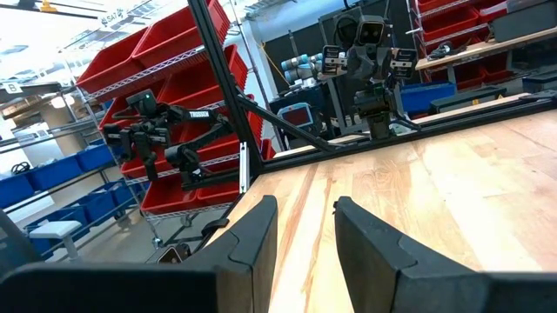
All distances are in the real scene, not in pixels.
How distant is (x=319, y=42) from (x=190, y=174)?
465.3 cm

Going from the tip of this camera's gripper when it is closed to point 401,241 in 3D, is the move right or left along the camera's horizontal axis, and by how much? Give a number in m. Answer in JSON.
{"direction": "right", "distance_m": 0.020}

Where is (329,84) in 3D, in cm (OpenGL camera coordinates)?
(51.2, 77.8, -296.9)

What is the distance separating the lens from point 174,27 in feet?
5.958

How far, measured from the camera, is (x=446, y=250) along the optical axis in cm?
32.5

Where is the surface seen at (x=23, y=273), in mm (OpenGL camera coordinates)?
(-32, -14, -34)

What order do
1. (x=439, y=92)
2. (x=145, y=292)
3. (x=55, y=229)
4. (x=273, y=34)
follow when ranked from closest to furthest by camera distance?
(x=145, y=292)
(x=55, y=229)
(x=439, y=92)
(x=273, y=34)

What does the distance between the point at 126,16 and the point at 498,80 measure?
14.683 feet

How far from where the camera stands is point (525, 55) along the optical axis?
296.2cm

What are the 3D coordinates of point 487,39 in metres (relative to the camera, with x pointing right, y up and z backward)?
(2.304, 1.325, -3.102)

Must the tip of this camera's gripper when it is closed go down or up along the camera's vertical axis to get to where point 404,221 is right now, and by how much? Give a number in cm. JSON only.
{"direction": "down", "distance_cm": 7.2}

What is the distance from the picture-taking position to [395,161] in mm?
628

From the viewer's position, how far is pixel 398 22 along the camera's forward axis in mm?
3539

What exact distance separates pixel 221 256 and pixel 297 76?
3.128 meters

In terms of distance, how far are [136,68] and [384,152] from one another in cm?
179.2

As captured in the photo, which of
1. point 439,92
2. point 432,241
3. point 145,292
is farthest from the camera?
point 439,92

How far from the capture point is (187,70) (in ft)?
6.353

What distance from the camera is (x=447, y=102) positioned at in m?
2.318

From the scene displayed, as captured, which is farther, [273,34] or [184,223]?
[273,34]

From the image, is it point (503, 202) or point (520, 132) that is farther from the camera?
point (520, 132)

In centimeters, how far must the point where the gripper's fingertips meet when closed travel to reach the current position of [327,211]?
41.2

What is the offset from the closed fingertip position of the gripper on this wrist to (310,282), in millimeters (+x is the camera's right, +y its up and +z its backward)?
(26, -136, -241)

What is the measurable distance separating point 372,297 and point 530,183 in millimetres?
461

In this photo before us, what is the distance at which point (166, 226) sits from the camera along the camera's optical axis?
300.1 cm

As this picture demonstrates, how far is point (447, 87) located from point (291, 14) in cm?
327.8

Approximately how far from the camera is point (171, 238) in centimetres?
269.2
